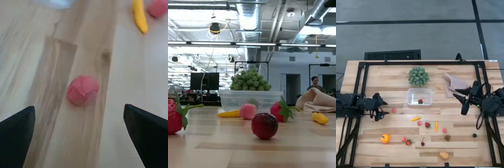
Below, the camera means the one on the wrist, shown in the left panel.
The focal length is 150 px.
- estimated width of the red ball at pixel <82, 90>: 27 mm
